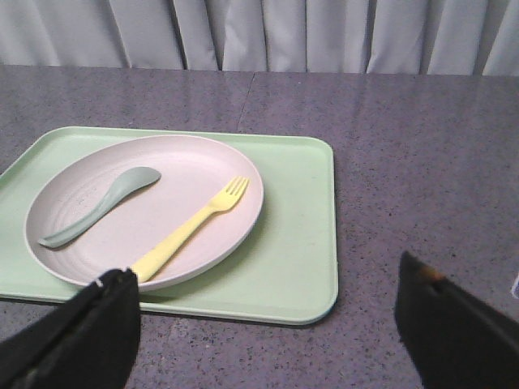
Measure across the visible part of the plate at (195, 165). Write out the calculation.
Actual size ≈ 21.8 cm
Edges: (26, 242), (262, 186)
Apparent size = √((262 - 26)² + (242 - 186)²) = 243 px
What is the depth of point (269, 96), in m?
0.640
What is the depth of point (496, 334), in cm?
7.5
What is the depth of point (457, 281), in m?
0.344
